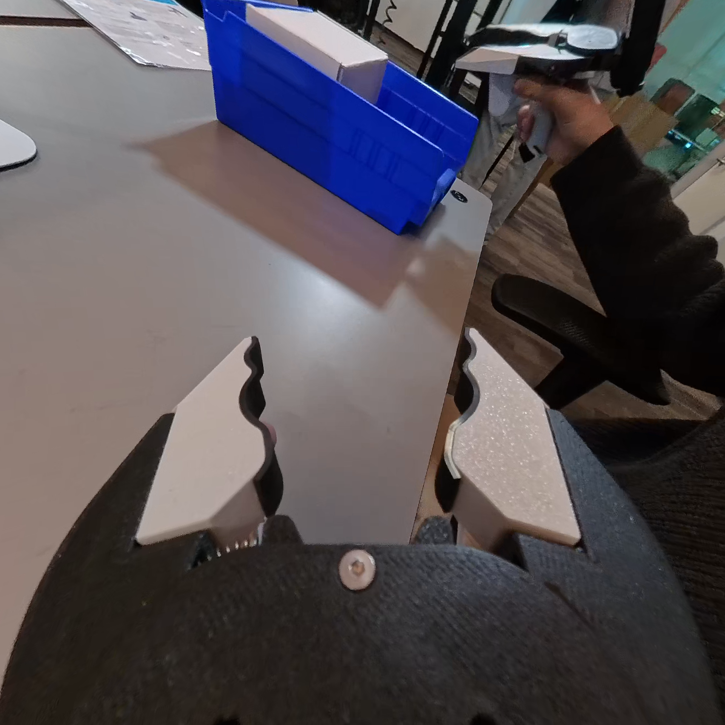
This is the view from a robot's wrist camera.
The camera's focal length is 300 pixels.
**Question:** Checking: how far is the grey table at 157,298 from my camera right now (mm)? No need to be exact.
**Answer:** 214 mm.

**Question:** Checking: how far is the spot at 693,559 from my camera right now (mm)? No need to be exact.
**Answer:** 164 mm.

**Question:** Checking: how far is the spot at 170,371 from my camera right now (mm)? No need to be exact.
**Answer:** 190 mm.

**Question:** Checking: how far is the spot at 718,190 from my camera right now (mm)? No need to be exact.
**Answer:** 2550 mm.

**Question:** Checking: how far is the spot at 469,469 from my camera right now (mm)? No need to be exact.
**Answer:** 71 mm.

**Question:** Checking: how far is the spot at 705,249 from my camera right now (mm)? No need to be exact.
**Answer:** 324 mm.

**Question:** Quick one: depth of the spot at 341,31 (mm)? No need to be exact.
**Answer:** 373 mm.

